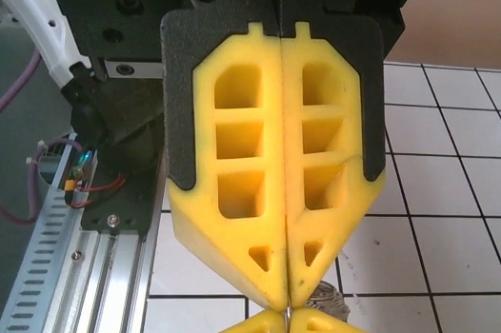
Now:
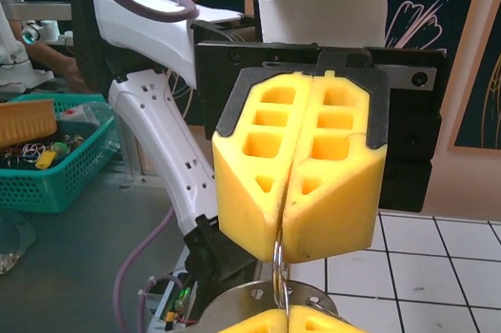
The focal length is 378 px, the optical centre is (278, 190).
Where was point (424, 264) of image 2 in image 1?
hidden
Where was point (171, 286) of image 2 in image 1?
[68, 152]
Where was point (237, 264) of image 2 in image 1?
[134, 124]
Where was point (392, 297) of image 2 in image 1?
hidden
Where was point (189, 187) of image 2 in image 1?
[52, 23]
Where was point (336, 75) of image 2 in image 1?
moved
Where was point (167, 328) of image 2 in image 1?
[66, 199]
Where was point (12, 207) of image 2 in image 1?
out of view
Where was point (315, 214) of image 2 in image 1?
moved
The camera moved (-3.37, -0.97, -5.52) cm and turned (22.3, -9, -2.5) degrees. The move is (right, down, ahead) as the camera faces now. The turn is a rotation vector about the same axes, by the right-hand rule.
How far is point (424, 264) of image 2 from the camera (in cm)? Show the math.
In image 1: hidden, so can't triangulate
Depth ≈ 59.2 cm
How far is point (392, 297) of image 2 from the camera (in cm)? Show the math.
In image 1: hidden, so can't triangulate
Depth ≈ 53.5 cm
